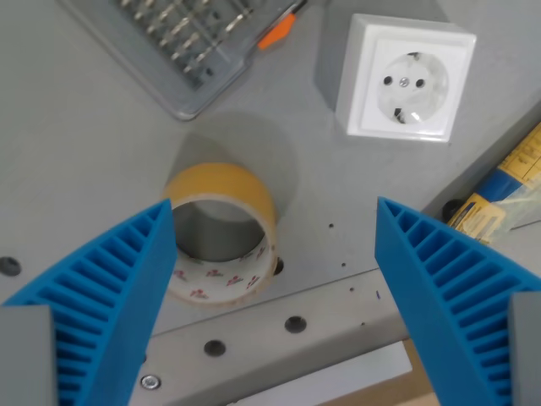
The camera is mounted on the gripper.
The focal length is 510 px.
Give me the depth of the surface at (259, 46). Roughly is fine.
0.30 m
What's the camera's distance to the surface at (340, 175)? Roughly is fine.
0.36 m
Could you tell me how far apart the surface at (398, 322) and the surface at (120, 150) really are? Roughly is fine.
0.26 m
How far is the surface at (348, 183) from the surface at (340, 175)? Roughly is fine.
0.01 m
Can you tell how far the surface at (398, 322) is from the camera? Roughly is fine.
0.42 m
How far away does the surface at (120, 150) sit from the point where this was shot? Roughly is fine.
0.35 m
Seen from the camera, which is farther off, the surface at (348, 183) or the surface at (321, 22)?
The surface at (348, 183)
